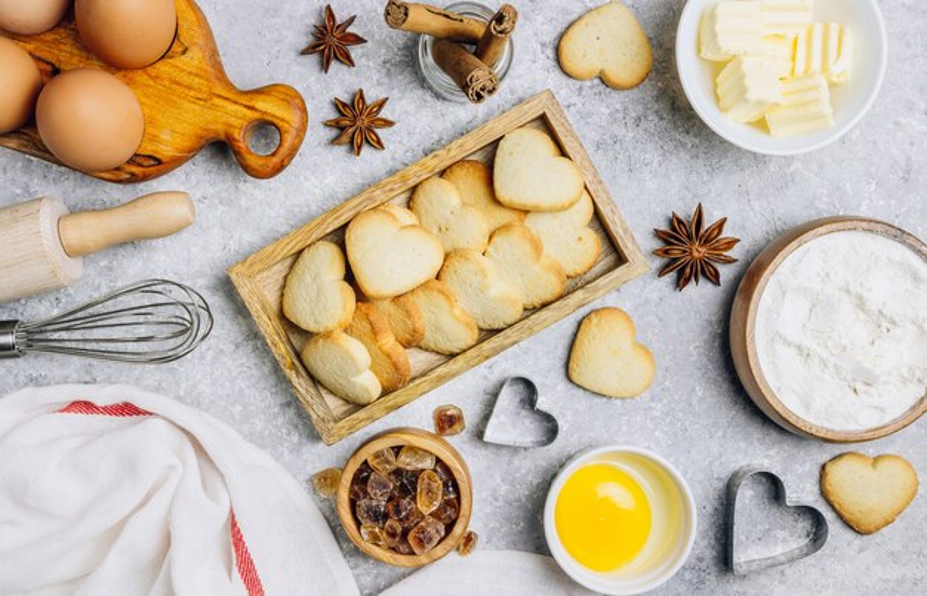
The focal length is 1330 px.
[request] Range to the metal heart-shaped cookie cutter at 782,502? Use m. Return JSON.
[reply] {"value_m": 0.631}
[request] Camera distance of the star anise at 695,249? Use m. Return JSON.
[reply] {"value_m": 0.617}
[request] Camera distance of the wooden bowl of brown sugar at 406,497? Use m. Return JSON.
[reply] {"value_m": 0.599}
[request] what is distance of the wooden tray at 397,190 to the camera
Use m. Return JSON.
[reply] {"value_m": 0.596}
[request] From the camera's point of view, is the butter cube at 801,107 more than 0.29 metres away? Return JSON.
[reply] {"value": true}
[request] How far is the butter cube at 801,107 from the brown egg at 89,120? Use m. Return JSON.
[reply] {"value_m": 0.307}
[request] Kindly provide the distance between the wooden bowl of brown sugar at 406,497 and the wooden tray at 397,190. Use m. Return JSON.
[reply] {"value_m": 0.138}
